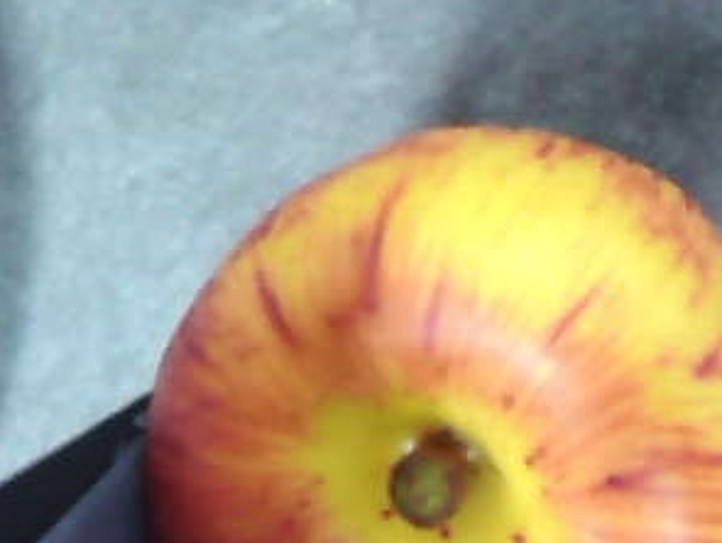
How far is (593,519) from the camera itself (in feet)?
0.33

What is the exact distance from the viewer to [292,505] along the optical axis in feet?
0.35

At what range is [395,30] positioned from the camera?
0.540ft

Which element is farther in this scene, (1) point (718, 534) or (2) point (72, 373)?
(2) point (72, 373)

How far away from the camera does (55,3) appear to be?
17.5 cm

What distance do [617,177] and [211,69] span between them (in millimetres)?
84

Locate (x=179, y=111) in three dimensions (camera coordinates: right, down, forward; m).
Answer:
(-0.028, -0.025, 0.174)

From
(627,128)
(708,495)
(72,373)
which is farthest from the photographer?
(72,373)

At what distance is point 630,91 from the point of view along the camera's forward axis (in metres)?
0.16

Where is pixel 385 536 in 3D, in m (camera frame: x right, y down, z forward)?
(0.002, 0.025, 0.106)

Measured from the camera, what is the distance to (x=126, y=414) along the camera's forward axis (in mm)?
124

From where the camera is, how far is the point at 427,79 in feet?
0.54

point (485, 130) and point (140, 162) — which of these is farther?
point (140, 162)

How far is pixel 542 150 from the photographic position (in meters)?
0.11

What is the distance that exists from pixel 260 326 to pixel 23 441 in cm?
9.6

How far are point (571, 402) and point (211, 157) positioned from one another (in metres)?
0.09

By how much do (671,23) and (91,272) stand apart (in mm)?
98

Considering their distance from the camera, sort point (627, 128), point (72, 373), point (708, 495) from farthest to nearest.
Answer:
point (72, 373), point (627, 128), point (708, 495)

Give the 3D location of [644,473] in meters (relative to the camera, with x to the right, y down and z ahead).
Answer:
(0.026, 0.018, 0.098)

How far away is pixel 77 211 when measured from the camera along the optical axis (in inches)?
7.10

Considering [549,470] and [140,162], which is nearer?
[549,470]

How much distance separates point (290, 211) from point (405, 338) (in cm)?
2.0

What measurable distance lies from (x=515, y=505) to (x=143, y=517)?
0.04m
